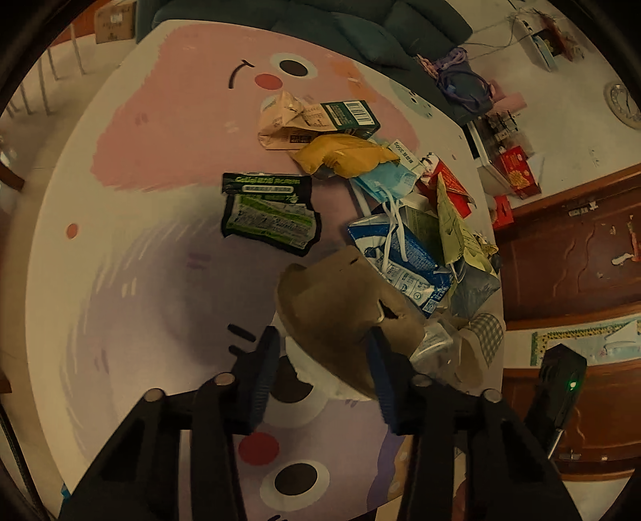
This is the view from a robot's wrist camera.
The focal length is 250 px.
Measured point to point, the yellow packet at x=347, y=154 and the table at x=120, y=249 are 177 mm apart.
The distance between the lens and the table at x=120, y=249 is 133 mm.
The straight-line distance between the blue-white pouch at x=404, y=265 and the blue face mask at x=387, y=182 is 70 mm.
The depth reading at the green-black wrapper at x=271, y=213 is 165 mm.
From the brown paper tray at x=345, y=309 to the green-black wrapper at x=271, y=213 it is 87 mm.
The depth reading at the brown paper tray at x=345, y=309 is 120 mm.
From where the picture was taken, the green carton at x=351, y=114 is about 193 mm away.
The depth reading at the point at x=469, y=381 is 250 mm.
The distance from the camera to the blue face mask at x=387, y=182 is 191 mm.
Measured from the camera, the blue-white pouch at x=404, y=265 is 187 mm away.
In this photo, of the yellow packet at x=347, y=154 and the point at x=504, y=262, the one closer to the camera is the yellow packet at x=347, y=154.
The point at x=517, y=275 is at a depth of 1539 mm.
